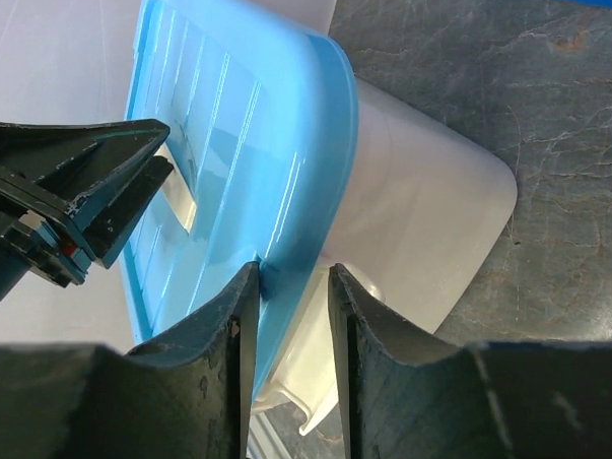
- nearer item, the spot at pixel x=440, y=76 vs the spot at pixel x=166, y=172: The spot at pixel x=166, y=172.
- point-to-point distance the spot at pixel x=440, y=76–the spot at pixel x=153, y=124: 21.7 cm.
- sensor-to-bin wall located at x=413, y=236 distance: 20.1 cm.
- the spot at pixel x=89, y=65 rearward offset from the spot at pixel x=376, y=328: 30.5 cm.
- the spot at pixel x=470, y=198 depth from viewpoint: 21.9 cm.
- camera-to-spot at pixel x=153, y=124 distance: 23.1 cm.
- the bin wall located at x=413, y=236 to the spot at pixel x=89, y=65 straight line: 37.3 cm.
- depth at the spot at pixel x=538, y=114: 24.7 cm.
